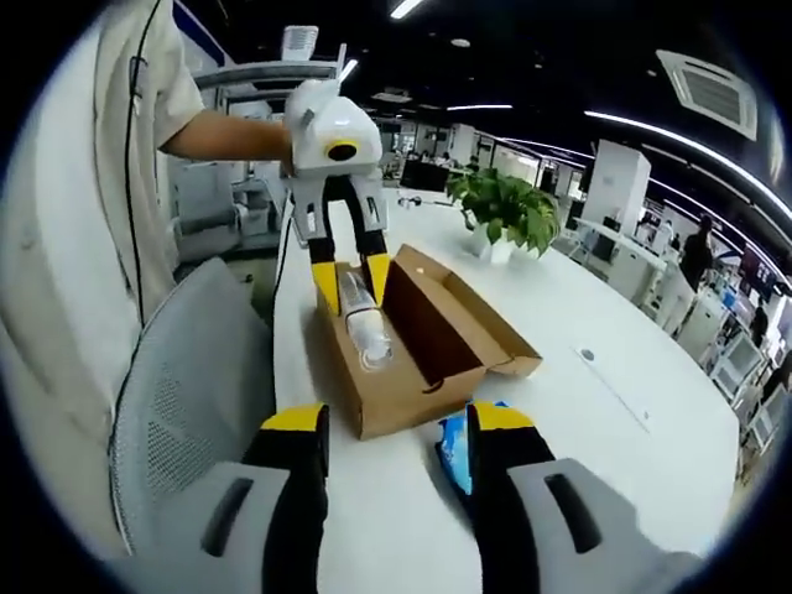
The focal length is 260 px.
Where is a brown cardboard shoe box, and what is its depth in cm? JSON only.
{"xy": [449, 337], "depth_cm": 35.2}
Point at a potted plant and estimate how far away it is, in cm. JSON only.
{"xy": [510, 215], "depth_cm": 67.3}
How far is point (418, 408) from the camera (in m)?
0.276
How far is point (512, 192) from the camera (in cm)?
63.3
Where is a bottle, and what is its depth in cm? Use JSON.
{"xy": [361, 314], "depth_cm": 19.8}
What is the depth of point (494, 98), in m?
4.028
